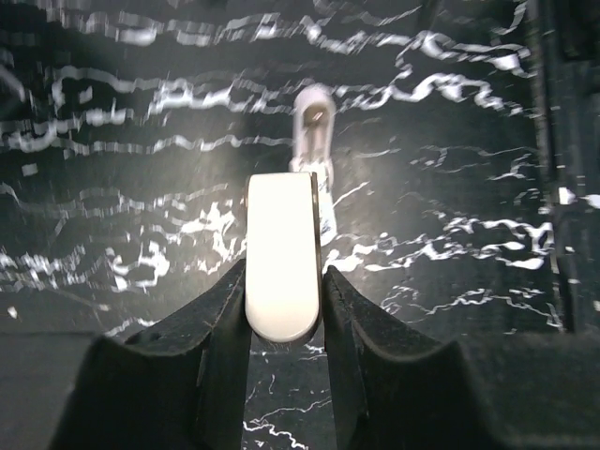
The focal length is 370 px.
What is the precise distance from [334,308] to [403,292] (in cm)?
20.0

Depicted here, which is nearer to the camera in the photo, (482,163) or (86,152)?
(86,152)

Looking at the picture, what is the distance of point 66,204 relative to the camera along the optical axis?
0.265m

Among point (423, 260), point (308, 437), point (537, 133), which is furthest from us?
point (537, 133)

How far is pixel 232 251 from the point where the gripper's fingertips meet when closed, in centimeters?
13.1

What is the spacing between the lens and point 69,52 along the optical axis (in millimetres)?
282

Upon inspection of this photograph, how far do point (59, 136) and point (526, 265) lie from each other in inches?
14.91

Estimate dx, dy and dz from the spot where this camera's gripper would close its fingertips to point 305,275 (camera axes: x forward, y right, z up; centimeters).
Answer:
(-3.8, 0.5, 0.5)

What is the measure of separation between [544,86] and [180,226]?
336mm

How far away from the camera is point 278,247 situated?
0.383 ft

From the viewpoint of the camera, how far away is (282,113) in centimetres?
29.3

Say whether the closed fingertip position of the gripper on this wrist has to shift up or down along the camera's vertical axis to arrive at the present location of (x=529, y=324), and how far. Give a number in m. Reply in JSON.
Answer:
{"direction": "down", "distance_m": 0.059}

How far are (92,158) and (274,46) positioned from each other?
169mm

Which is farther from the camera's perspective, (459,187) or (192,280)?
(459,187)

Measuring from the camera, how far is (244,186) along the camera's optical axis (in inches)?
11.09

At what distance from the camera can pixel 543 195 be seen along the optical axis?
30.8 cm

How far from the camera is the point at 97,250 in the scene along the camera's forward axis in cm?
26.3

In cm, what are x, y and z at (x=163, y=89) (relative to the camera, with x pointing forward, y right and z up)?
(28.6, -10.1, 10.8)

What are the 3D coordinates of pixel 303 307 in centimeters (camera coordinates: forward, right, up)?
(10.6, 0.3, -2.3)

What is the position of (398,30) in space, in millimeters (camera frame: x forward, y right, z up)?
(316, 92, 171)

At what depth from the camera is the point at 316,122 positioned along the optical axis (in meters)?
0.233

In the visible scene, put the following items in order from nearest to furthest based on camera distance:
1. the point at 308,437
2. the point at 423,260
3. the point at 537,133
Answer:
1. the point at 308,437
2. the point at 423,260
3. the point at 537,133

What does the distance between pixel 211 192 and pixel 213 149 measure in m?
0.034

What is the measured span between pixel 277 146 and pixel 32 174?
0.181 m

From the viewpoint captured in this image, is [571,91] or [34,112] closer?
[34,112]

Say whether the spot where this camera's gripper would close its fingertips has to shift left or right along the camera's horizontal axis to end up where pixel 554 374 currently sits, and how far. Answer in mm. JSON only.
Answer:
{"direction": "right", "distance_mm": 24}

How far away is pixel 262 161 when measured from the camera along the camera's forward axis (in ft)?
0.938
